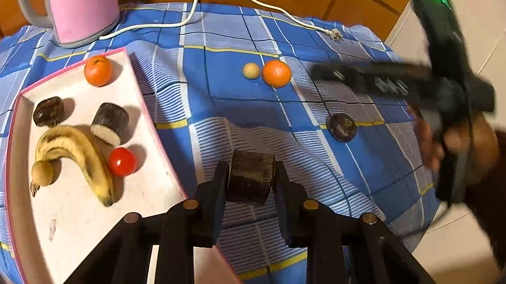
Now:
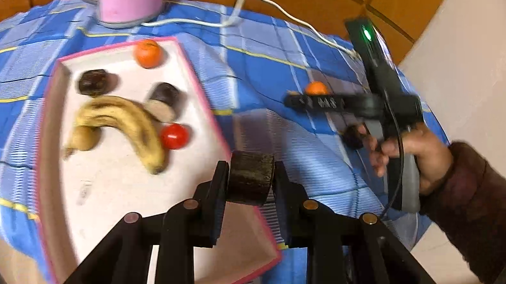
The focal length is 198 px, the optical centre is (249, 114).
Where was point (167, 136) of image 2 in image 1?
[113, 163]
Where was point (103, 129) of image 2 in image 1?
[60, 160]
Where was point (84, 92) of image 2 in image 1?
[40, 124]
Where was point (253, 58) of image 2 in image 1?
[216, 54]
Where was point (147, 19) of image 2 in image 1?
[105, 32]
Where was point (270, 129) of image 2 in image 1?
[229, 135]
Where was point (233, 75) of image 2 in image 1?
[184, 80]
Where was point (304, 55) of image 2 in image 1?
[276, 42]
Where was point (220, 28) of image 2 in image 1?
[180, 27]
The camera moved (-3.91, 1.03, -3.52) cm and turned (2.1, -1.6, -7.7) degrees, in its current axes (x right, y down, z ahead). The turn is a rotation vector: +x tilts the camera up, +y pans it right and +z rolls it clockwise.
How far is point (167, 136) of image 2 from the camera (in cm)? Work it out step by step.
In image 1: (113, 163)
Lens distortion: too large to triangulate
Depth ≈ 16.8 cm
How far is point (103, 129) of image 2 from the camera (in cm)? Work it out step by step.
In image 1: (60, 160)
Lens distortion: too large to triangulate
Depth ≈ 16.8 cm
